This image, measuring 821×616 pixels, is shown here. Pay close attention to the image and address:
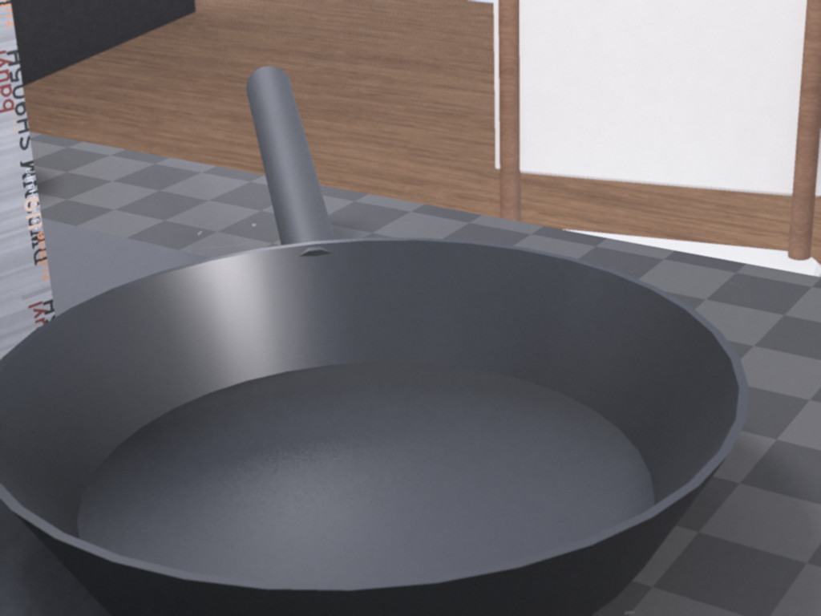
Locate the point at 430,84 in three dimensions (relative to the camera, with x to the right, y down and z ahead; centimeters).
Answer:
(6.0, -68.4, 446.2)

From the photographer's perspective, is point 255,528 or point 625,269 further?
point 625,269

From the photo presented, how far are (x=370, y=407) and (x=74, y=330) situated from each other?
0.355 feet

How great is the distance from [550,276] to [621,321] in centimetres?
3.8

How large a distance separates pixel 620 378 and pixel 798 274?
0.17 metres

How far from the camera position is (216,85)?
14.894 ft

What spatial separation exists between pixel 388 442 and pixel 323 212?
0.424 ft

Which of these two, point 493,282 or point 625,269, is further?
point 625,269

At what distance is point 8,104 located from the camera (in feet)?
1.81

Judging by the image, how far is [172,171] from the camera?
31.80 inches

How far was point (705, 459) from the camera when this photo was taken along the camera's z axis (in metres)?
0.43

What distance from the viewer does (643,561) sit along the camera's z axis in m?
0.41

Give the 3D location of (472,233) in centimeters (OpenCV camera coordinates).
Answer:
(3.0, -3.6, 70.3)

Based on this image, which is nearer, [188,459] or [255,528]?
[255,528]

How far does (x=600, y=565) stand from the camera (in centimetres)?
38.1

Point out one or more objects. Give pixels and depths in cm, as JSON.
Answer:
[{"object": "pan", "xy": [363, 422], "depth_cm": 51.7}]

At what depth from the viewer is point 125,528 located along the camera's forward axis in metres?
0.46

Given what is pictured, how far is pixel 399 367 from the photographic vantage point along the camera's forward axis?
55.6 cm
